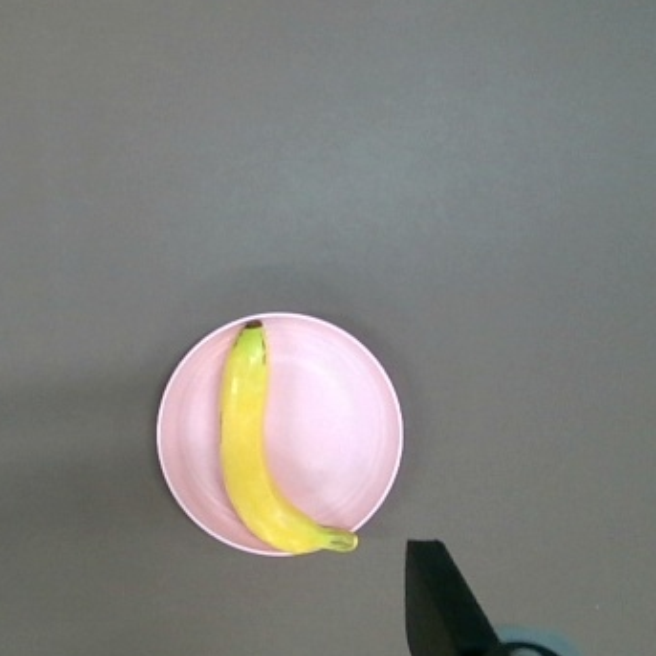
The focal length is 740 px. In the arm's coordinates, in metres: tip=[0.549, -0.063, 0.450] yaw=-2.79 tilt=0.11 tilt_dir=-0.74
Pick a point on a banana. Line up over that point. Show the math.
Banana: pixel (272, 517)
Where the gripper would land: (244, 350)
Gap right in the picture ≈ 0.021 m
Gap up in the picture ≈ -0.132 m
Picture right, in the arm's axes = (cos(yaw), sin(yaw)) = (cos(-2.79), sin(-2.79)) = (-0.939, -0.344)
Picture up, in the arm's axes = (-sin(yaw), cos(yaw)) = (0.344, -0.939)
Move = gap right * picture right + gap up * picture up = 0.021 * (-0.939, -0.344) + (-0.132) * (0.344, -0.939) = (-0.065, 0.117) m
Goal = tip + move = (0.549, -0.063) + (-0.065, 0.117) = (0.484, 0.054) m
Length of the move = sqrt((-0.065)^2 + 0.117^2) = 0.134 m
Lined up already (within 0.02 m)? 0.134 >= 0.02, so no
